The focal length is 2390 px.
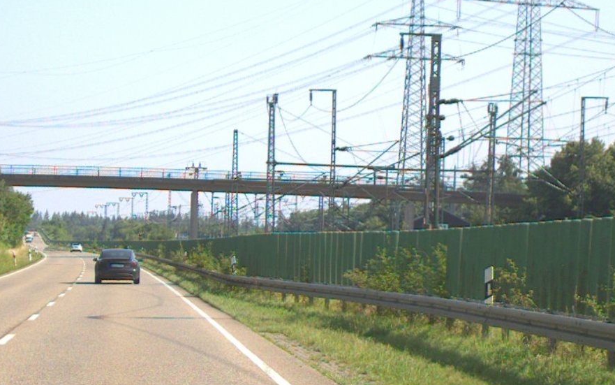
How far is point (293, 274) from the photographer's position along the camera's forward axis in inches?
2516

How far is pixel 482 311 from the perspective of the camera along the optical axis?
127 ft

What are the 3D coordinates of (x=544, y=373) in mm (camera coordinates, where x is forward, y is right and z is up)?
(29528, 2901, -2208)

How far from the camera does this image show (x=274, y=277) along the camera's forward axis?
215 ft

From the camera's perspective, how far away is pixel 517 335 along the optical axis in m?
38.4

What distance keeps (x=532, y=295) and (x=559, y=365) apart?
6.11m

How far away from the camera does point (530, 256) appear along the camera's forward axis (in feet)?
118

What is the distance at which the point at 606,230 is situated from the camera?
1191 inches

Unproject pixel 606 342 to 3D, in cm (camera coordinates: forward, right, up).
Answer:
(2826, 350, -174)

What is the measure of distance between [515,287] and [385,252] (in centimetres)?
1616

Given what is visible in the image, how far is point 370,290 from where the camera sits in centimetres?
5238

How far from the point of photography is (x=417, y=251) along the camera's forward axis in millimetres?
48579

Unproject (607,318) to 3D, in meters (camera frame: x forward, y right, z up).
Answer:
(30.25, 3.76, -1.58)

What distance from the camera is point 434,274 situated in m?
45.1
